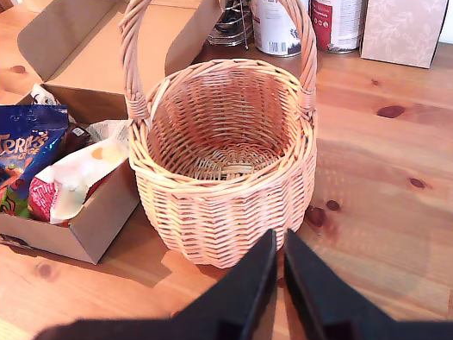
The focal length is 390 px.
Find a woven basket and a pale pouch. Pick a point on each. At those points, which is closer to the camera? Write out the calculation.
Woven basket: pixel (226, 192), depth ≈ 31.0 cm
Pale pouch: pixel (79, 176), depth ≈ 37.6 cm
Compare the depths: 31.0 < 37.6
Closer to the camera: woven basket
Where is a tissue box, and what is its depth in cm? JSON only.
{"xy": [406, 15], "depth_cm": 57.3}
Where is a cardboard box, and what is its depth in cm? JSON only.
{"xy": [88, 226], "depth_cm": 37.6}
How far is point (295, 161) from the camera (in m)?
0.331
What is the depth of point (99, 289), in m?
0.386
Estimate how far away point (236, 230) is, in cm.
34.3
